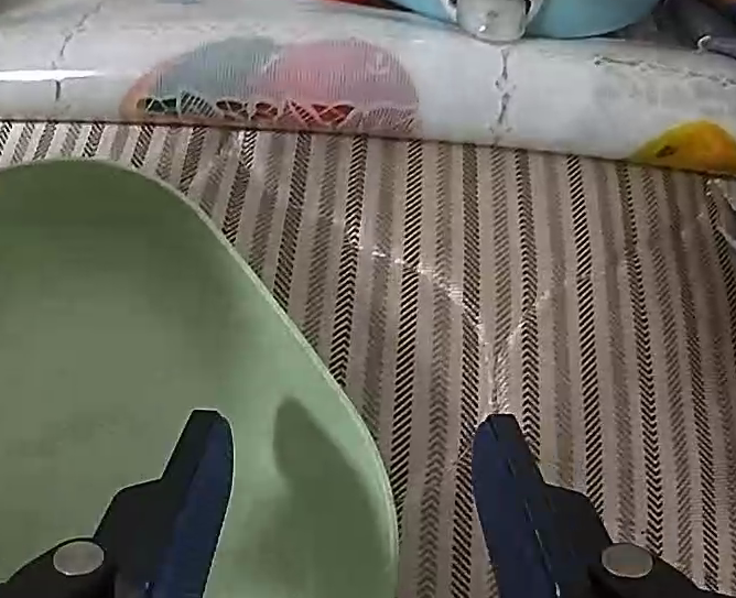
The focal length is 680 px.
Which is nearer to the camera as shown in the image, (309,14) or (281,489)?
(281,489)

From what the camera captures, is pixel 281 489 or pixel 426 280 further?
pixel 426 280

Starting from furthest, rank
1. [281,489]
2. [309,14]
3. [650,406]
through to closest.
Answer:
[309,14] > [650,406] > [281,489]

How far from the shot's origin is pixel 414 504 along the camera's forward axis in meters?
0.147

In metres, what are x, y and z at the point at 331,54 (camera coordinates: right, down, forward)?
(-0.010, -0.064, 0.170)

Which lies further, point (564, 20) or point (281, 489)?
point (564, 20)

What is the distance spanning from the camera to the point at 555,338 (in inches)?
6.60

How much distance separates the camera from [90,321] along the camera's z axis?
6.08 inches

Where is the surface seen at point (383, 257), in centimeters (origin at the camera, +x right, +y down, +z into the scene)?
(0.4, -1.1, 17.4)

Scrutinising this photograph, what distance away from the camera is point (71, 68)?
16.9 cm

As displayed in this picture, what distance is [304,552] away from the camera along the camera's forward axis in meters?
0.130

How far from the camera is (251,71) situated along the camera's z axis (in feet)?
0.556

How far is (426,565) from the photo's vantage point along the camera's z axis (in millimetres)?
141

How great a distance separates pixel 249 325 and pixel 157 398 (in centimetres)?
3.2

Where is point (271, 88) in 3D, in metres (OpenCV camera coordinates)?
(-0.025, -0.055, 0.171)

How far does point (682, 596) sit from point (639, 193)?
14.4 centimetres

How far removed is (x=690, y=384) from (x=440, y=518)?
7.5 cm

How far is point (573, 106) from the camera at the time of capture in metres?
0.172

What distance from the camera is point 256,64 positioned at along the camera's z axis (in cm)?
16.9

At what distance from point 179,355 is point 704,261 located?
14.7 centimetres

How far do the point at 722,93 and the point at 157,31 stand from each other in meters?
0.164

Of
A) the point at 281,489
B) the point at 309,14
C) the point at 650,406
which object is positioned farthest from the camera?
the point at 309,14
